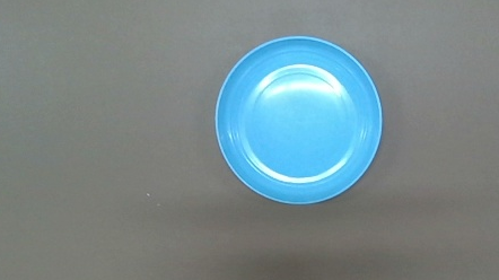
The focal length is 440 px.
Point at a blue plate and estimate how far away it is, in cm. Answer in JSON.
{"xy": [298, 105], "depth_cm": 53.2}
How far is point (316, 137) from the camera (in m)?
0.537
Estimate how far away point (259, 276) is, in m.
0.574
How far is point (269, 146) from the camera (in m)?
0.538
